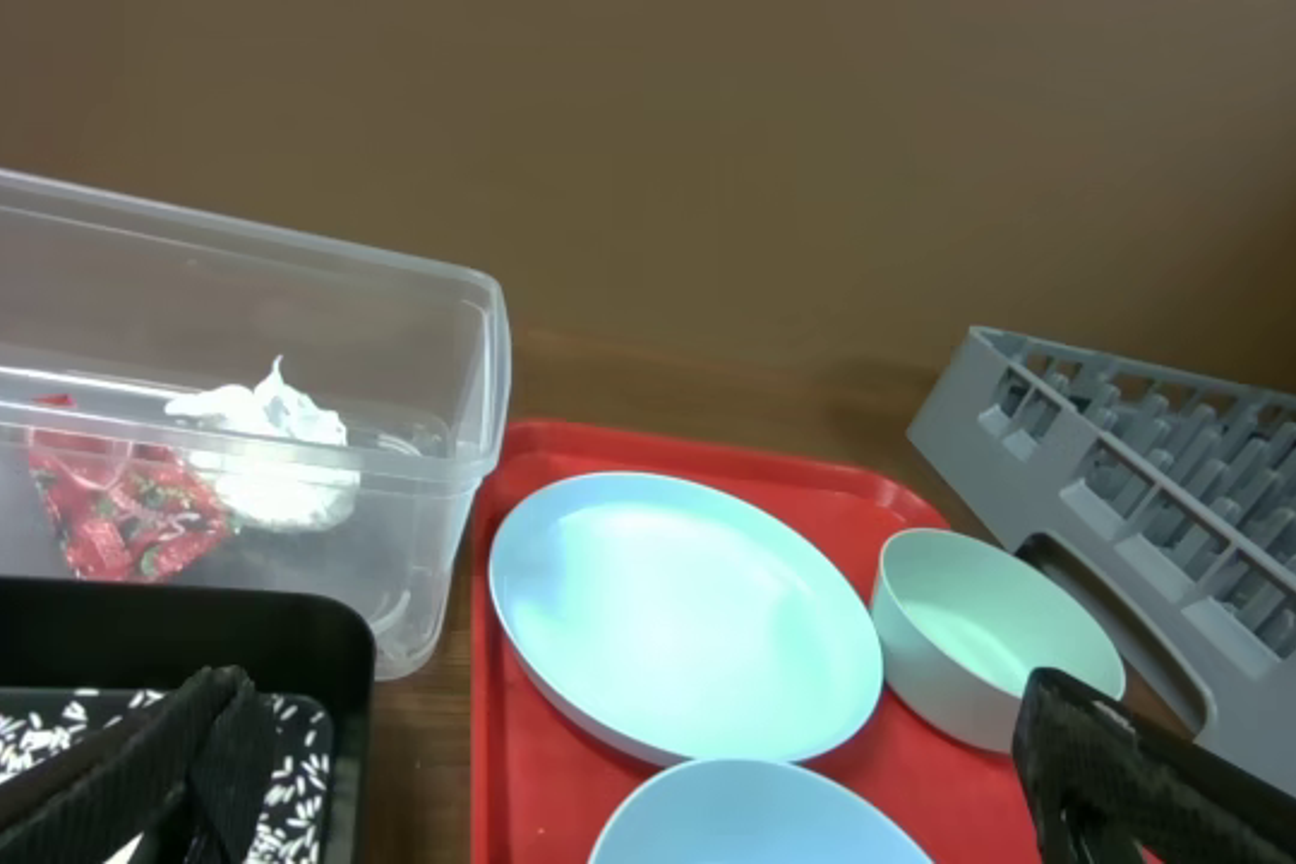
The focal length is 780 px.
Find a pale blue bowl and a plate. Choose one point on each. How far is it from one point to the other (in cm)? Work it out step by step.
Pale blue bowl: at (726, 812), depth ≈ 25.2 cm
Plate: at (687, 625), depth ≈ 36.8 cm
Difference in the image plane ≈ 3.3 cm
Depth difference = 36.8 − 25.2 = 11.6 cm
Total distance = √(difference in the image plane² + depth difference²) = √(3.3² + 11.6²) = 12.1 cm
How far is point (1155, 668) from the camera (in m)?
0.429
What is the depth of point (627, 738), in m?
0.286
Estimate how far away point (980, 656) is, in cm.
40.7
